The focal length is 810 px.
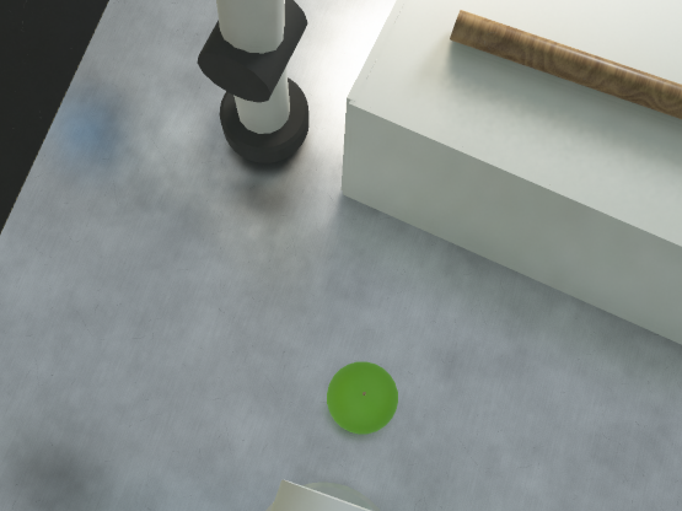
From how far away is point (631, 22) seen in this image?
66.9 centimetres

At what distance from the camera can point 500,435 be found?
0.79m

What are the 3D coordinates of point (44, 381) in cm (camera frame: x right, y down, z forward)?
(-28.9, 12.3, 79.0)

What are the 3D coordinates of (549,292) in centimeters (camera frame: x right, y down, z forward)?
(21.2, 3.8, 82.5)

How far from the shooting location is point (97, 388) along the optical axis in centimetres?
79.0

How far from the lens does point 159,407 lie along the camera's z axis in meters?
0.79

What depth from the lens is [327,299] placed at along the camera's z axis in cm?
81.8

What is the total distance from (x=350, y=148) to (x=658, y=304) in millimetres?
315

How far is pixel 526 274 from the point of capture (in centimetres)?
82.5

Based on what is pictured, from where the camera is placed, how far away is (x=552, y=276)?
0.80 meters

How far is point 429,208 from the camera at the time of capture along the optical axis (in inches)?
30.53

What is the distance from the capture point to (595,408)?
2.606 feet

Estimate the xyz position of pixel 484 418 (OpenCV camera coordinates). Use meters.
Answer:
(0.140, 0.158, 0.790)

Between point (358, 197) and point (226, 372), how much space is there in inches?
8.74
